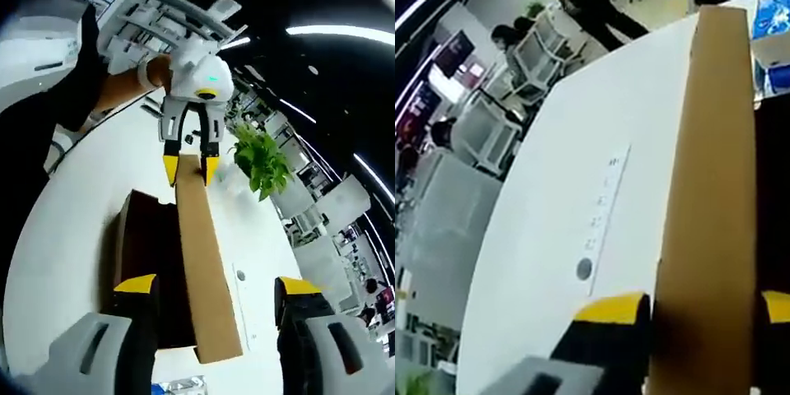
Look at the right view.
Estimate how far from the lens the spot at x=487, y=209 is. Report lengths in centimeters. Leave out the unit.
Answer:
105.4
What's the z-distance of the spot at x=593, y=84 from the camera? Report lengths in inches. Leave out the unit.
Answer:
34.2
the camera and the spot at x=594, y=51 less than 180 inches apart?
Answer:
Yep
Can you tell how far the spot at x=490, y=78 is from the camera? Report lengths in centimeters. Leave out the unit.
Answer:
346.3
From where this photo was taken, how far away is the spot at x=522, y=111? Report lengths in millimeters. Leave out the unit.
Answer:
3447
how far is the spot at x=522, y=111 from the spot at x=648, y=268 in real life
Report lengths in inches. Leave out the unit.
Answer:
133.3
